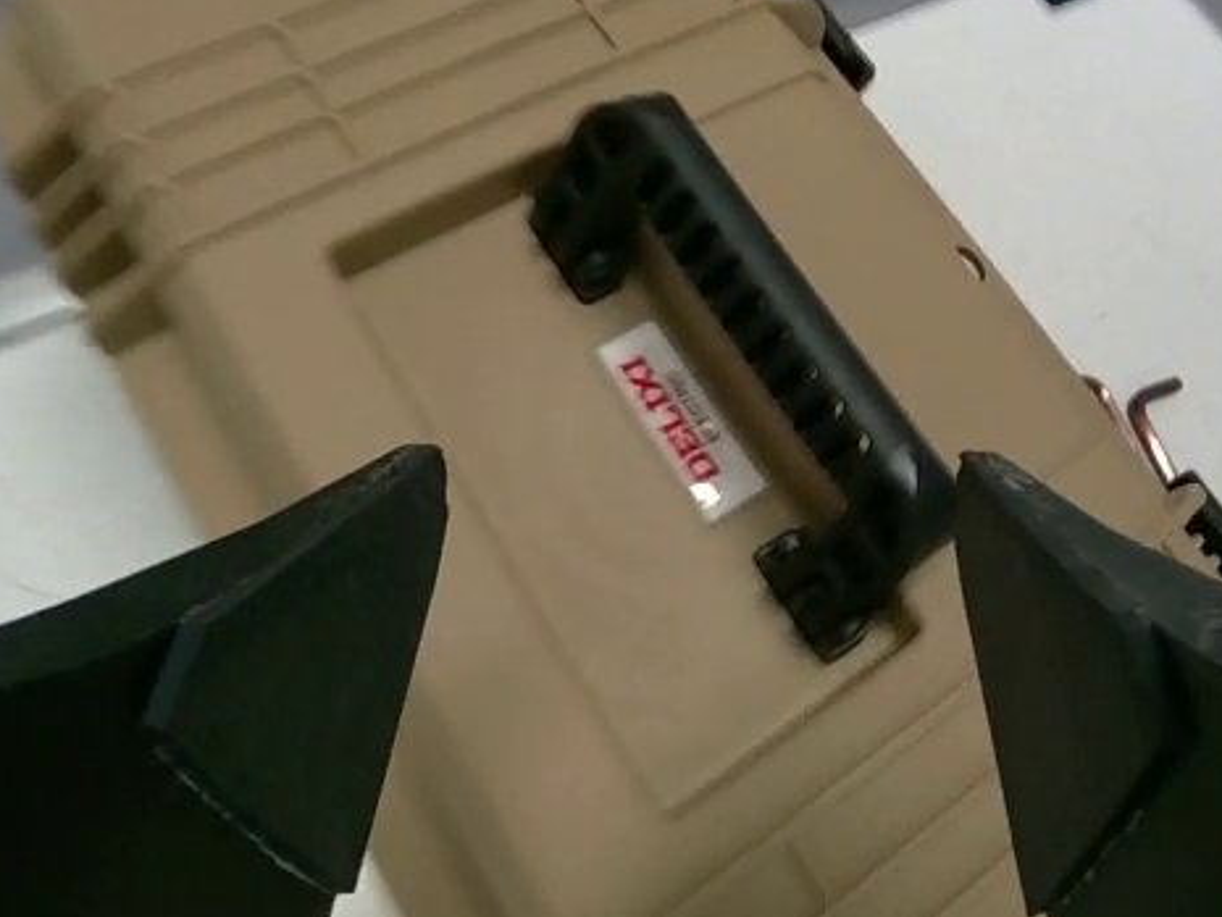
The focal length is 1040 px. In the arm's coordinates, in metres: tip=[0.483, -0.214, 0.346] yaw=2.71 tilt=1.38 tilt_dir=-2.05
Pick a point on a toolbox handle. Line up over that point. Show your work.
Toolbox handle: pixel (637, 161)
Where the gripper would land: (591, 653)
Offset right in the image ≈ -0.003 m
Offset up in the image ≈ 0.107 m
Image right, in the arm's axes = (cos(yaw), sin(yaw)) = (cos(2.71), sin(2.71)) = (-0.908, 0.418)
Image up, in the arm's axes = (-sin(yaw), cos(yaw)) = (-0.418, -0.908)
Move = offset right × image right + offset up × image up = -0.003 × (-0.908, 0.418) + 0.107 × (-0.418, -0.908) = (-0.042, -0.098) m
Target = tip + move = (0.483, -0.214) + (-0.042, -0.098) = (0.441, -0.312) m
Length of the move = √((-0.042)² + (-0.098)²) = 0.107 m
Lined up to begin with (within 0.02 m)? 0.107 ≥ 0.02, so no
